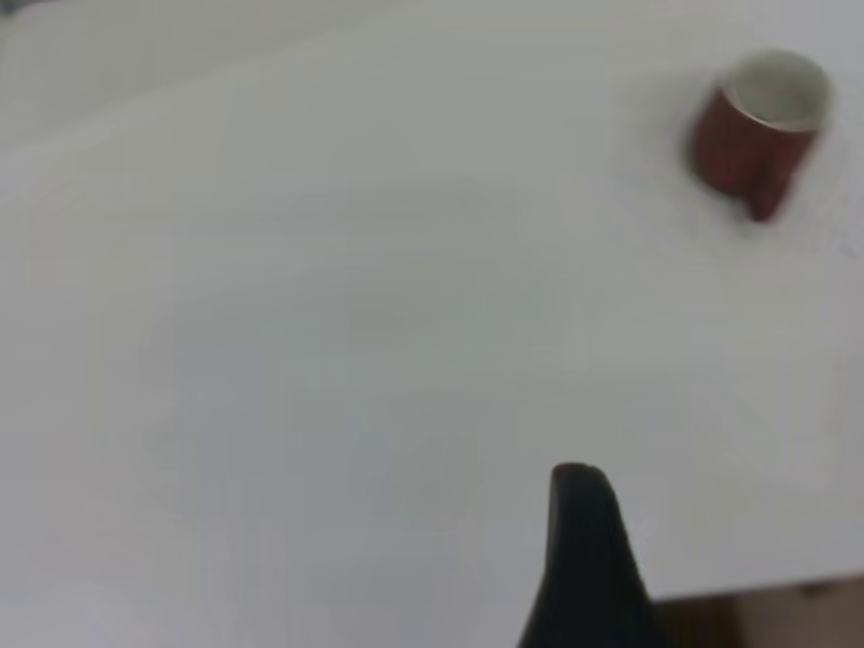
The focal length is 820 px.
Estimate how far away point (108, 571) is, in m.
0.54
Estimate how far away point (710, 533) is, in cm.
54.9
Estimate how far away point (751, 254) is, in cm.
62.9
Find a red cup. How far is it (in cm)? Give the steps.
Position in the image: (760, 124)
Edge pixels: (710, 101), (805, 153)
Size in pixels = sqrt((805 - 710)**2 + (153 - 101)**2) = 108 px
Real size ~ 7.3 cm
Distance from the camera = focal length * real size / size in pixels = 820 * 7.3 / 108 = 55.4 cm
